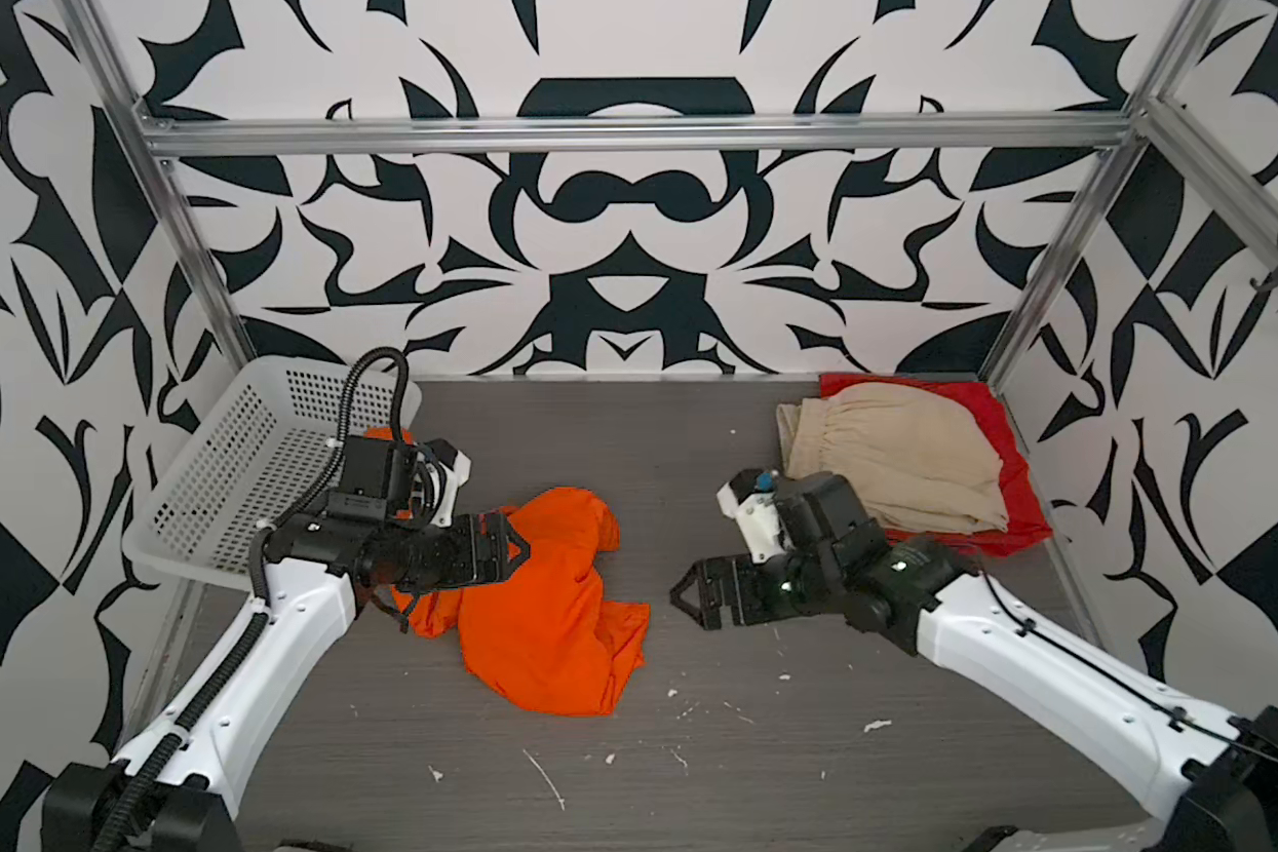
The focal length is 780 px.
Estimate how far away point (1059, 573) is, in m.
1.056
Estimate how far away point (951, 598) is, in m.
0.559
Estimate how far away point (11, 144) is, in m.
0.763
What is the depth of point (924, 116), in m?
0.964
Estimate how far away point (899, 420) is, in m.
1.085
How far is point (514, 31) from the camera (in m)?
0.878
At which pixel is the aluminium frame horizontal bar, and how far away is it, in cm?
(907, 121), 97.4 cm
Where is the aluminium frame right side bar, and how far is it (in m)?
(1269, 218), 0.760 m
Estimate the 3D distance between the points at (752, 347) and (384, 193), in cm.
60.5
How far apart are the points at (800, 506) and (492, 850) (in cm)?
49.1
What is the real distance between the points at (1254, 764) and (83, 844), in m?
0.659
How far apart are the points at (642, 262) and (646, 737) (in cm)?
64.9
